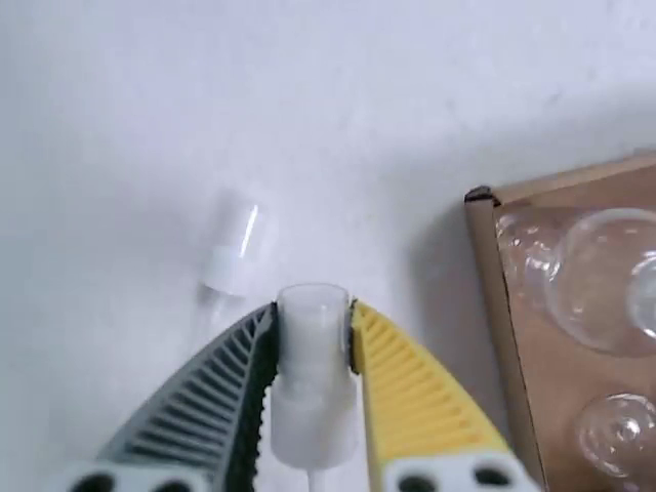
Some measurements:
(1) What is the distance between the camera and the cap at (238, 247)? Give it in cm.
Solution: Roughly 21.0 centimeters from the viewpoint.
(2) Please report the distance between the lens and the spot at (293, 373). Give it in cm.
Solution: 12.5 centimeters.
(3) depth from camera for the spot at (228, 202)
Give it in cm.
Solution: Roughly 20.7 centimeters.
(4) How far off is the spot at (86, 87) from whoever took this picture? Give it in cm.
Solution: I'd estimate 20.6 centimeters.
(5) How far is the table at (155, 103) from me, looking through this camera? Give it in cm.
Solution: Approximately 20.4 centimeters.
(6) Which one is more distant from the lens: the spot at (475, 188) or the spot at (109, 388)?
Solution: The spot at (109, 388) lies farther out.
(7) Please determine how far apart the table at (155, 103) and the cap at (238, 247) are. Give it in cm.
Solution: Estimated: 7.3 centimeters.
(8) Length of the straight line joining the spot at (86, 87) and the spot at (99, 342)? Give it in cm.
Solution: The distance is about 11.8 centimeters.
